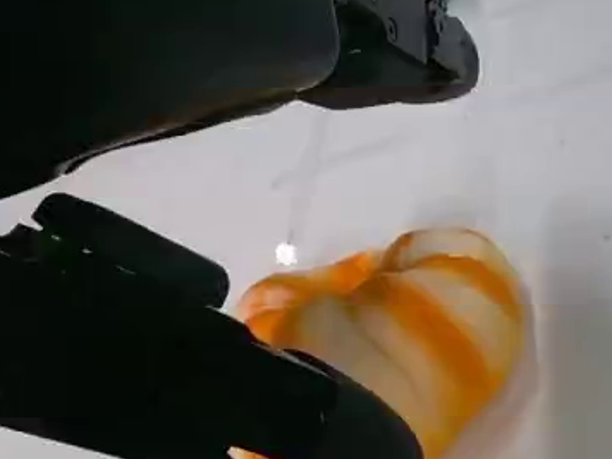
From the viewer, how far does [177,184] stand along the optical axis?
0.41 m

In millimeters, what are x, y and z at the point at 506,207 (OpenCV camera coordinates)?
(77, -9, 256)

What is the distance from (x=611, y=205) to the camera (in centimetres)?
23.0

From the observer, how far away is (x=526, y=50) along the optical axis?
32.4cm

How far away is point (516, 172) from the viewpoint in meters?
0.27

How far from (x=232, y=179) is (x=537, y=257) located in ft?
0.64

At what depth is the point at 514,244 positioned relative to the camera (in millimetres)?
240

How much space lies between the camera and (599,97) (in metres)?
0.27

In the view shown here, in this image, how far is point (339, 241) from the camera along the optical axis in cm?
29.3

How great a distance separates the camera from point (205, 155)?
419mm

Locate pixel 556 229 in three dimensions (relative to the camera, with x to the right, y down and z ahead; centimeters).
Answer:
(8.9, 0.0, 23.5)

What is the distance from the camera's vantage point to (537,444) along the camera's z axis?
7.13 inches

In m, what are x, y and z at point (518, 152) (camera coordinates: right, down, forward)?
(0.087, -0.032, 0.275)

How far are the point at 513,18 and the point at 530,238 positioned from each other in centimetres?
16.5
